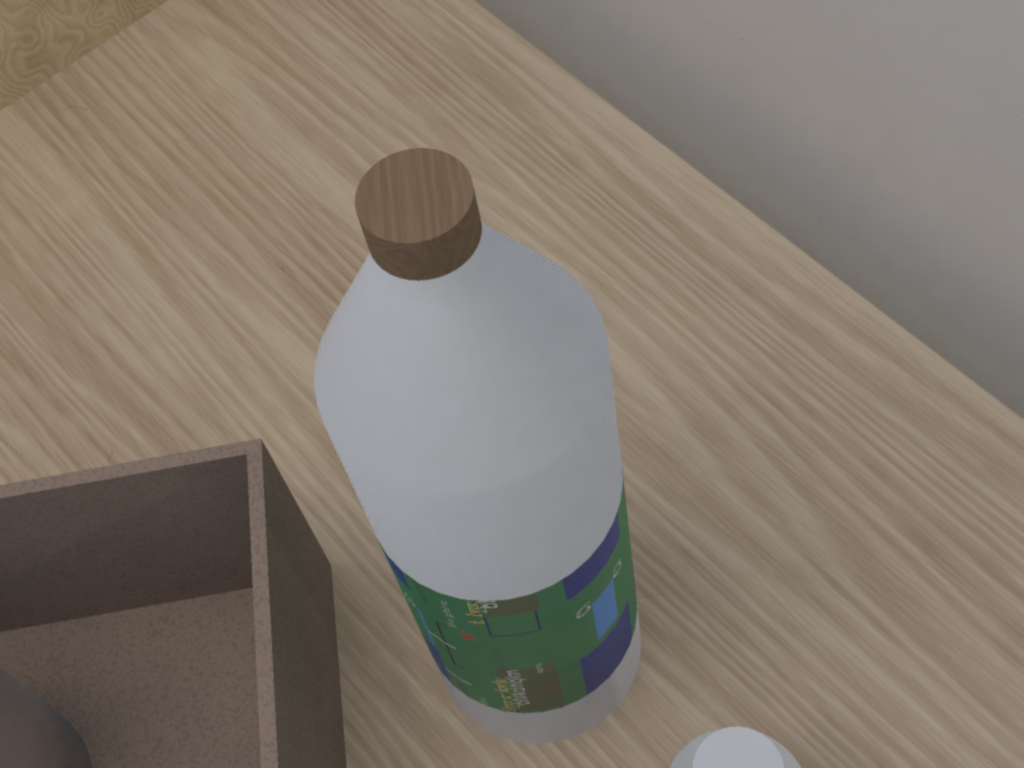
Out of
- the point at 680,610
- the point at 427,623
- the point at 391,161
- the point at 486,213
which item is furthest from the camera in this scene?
the point at 486,213

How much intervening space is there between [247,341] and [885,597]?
332 millimetres

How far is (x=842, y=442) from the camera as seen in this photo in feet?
2.14

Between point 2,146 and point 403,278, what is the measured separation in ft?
1.74

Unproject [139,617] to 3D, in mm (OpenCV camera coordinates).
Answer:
(-168, 105, 646)

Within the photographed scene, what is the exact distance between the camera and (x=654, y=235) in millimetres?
726

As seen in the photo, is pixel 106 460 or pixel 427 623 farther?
pixel 106 460

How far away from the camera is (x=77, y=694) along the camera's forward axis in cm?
63.0

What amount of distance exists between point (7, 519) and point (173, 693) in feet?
0.37

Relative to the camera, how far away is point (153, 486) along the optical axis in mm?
558

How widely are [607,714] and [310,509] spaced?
170 mm

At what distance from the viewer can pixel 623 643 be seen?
1.840 ft

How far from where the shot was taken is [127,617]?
647mm

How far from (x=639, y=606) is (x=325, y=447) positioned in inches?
6.70

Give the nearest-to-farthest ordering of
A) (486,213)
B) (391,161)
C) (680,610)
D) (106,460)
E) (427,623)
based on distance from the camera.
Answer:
(391,161) < (427,623) < (680,610) < (106,460) < (486,213)

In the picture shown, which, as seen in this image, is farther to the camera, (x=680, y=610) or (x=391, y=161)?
(x=680, y=610)

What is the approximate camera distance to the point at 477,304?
0.37 meters

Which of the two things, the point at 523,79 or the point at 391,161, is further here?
the point at 523,79

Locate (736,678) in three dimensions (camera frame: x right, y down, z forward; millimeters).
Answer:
(94, 124, 602)

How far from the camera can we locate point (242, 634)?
0.64 metres

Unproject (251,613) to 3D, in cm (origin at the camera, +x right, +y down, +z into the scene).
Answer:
(-11.7, 10.3, 64.1)

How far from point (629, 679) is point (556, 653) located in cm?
9.4

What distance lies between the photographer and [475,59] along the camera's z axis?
0.80 metres
